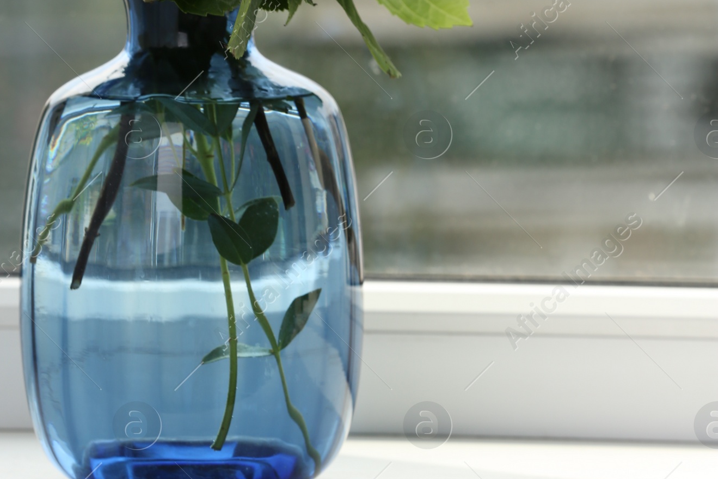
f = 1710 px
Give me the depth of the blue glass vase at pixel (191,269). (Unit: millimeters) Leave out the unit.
969
